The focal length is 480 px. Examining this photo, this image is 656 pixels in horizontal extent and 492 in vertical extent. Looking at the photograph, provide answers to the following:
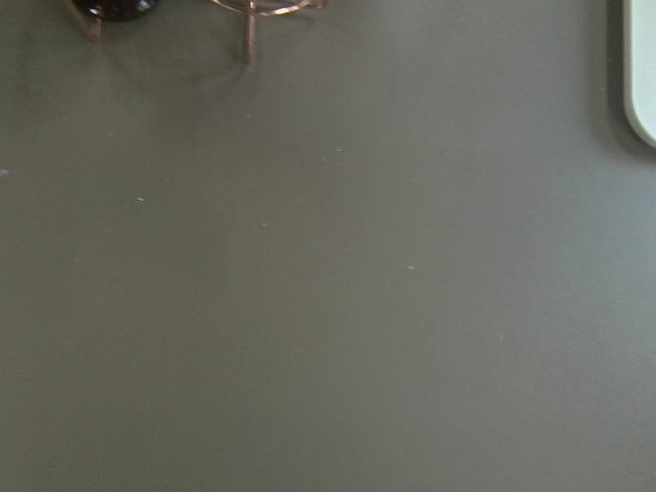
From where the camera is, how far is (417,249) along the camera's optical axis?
303 mm

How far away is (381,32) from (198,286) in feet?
0.657

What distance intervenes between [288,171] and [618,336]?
25.2 cm

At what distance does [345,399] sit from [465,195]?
0.496 ft

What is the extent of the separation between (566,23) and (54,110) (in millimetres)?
343

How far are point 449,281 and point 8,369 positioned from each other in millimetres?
257

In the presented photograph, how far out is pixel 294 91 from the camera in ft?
0.973

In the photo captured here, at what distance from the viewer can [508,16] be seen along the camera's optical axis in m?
0.331

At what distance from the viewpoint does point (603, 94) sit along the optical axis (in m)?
0.341

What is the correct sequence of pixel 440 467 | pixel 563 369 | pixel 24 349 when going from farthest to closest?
pixel 563 369
pixel 440 467
pixel 24 349

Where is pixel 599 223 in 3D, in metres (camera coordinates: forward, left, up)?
(0.331, -0.188, 0.017)

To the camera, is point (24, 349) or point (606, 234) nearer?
point (24, 349)

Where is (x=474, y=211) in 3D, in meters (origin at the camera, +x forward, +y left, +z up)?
(0.313, -0.096, 0.024)

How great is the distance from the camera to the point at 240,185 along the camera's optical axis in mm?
285

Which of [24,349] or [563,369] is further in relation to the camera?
[563,369]

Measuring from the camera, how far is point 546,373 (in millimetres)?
313

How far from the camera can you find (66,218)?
0.265 m

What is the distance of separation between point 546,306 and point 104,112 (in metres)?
0.301

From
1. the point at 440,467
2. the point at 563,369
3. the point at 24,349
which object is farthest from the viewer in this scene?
the point at 563,369

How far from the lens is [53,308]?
260mm

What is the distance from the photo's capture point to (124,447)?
10.27 inches

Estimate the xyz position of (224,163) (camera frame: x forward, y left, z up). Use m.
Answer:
(0.285, 0.062, 0.051)

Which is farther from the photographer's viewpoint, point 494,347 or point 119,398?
point 494,347
